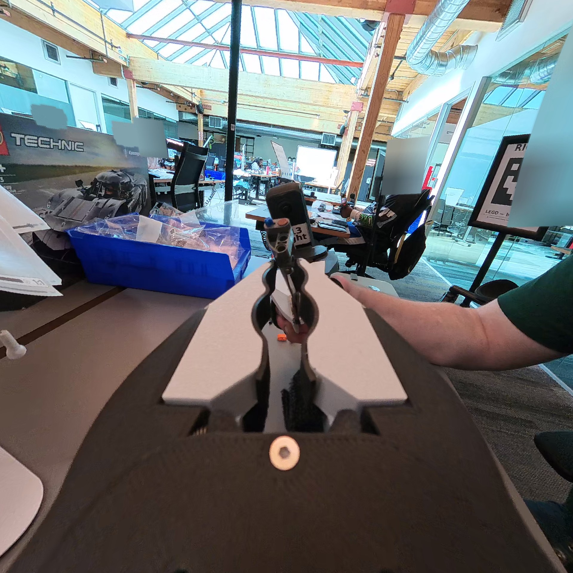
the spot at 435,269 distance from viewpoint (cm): 359.1
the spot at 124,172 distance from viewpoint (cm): 53.7
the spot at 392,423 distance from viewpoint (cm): 5.8
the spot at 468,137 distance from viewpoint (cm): 333.8
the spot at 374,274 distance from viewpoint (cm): 290.5
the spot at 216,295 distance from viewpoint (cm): 47.0
